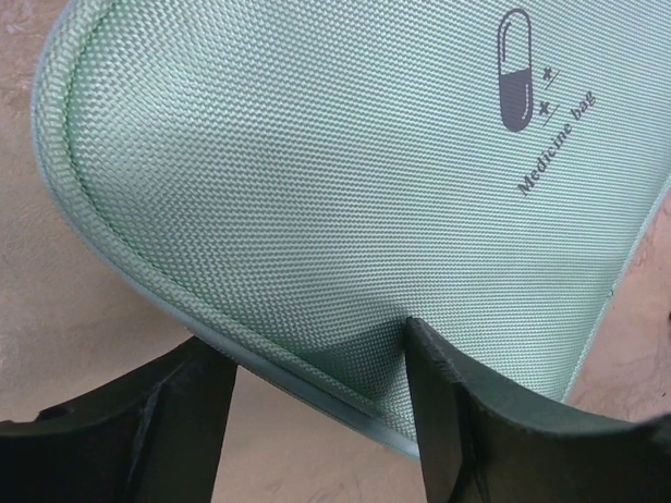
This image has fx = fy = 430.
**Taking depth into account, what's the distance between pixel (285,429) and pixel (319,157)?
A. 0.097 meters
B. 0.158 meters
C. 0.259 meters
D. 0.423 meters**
B

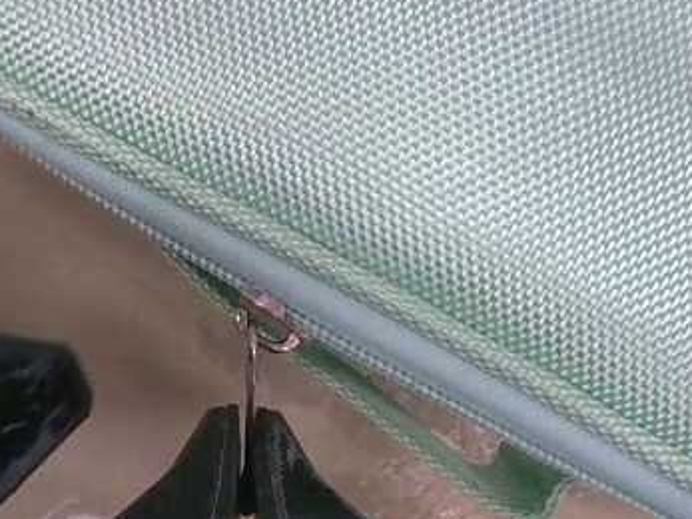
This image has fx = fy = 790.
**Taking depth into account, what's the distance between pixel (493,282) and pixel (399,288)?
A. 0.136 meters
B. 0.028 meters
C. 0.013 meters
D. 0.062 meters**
C

